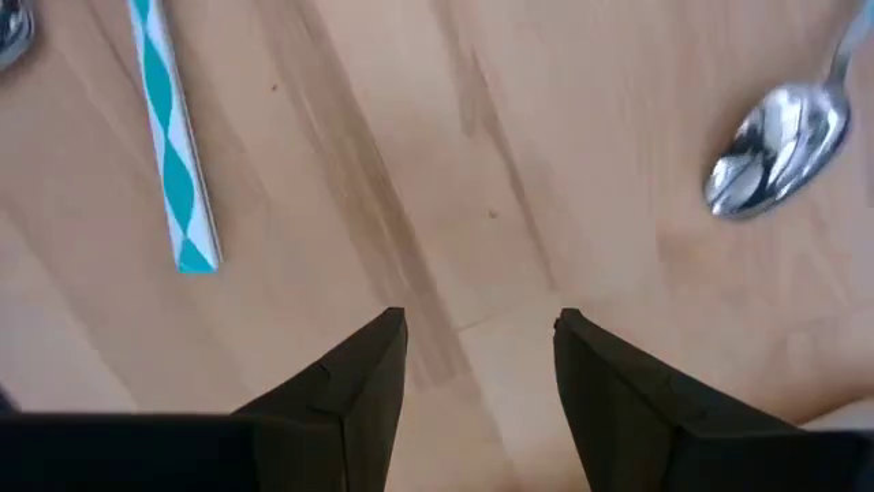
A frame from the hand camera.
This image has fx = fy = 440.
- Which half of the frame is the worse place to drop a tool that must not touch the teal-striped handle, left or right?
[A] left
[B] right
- [A] left
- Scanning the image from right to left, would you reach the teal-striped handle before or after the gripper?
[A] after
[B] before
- [A] after
